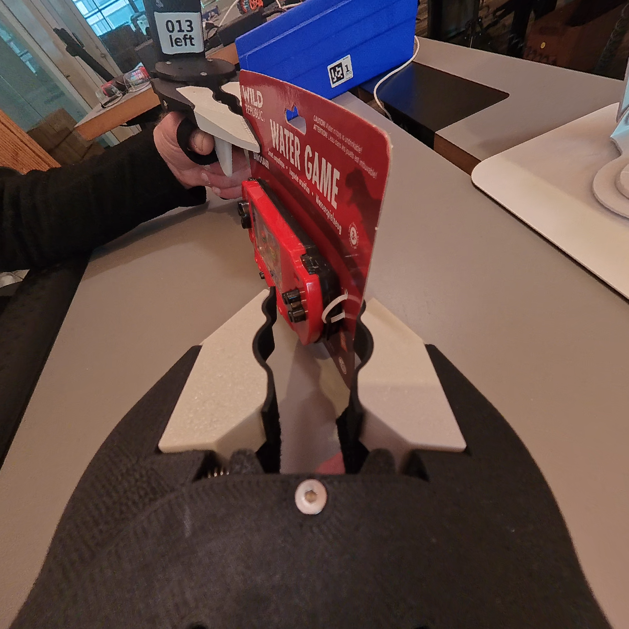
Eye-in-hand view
The depth of pixel (x=354, y=152) is 9 cm.
Relative to the camera, pixel (x=490, y=274) sits at a depth of 19 cm.
In this photo, of pixel (x=184, y=187) and pixel (x=486, y=414), the one closer to the camera is pixel (x=486, y=414).
Of the two, pixel (x=110, y=67) and pixel (x=92, y=589), the one nearest the camera is pixel (x=92, y=589).
The image puts pixel (x=230, y=303) at a depth of 26 cm.
